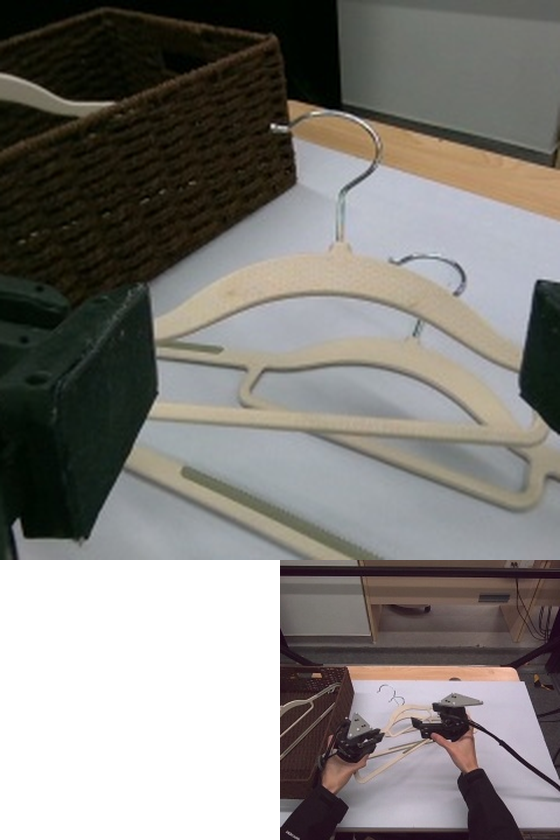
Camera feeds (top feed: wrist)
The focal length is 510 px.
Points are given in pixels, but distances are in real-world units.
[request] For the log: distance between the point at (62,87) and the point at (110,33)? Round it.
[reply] 7 cm
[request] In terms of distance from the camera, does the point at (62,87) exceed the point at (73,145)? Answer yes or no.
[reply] yes
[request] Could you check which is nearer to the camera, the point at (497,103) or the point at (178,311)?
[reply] the point at (178,311)
